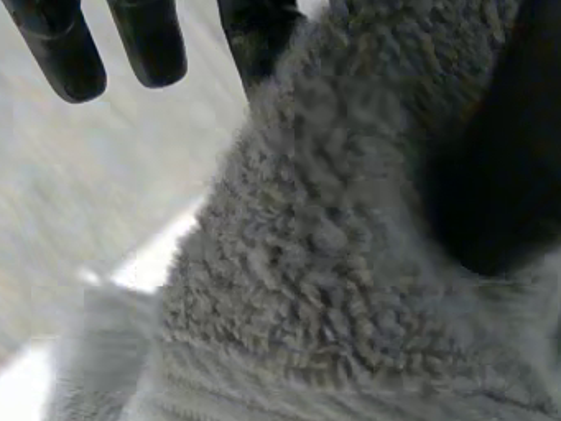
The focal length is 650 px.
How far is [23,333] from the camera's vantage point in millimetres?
613

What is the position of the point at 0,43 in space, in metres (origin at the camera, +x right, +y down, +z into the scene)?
(-0.239, -0.142, 0.595)

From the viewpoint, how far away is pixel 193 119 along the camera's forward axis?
660 mm

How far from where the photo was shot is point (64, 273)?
62.4cm

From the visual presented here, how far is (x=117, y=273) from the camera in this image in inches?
24.82

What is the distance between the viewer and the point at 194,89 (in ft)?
2.160

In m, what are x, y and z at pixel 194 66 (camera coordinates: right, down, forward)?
(-0.082, -0.139, 0.657)

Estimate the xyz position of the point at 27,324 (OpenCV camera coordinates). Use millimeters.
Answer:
(-232, 106, 613)

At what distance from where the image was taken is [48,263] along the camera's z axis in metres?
0.618

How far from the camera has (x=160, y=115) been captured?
64.8 centimetres

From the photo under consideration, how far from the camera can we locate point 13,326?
2.000 feet

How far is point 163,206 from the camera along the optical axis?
0.653 m
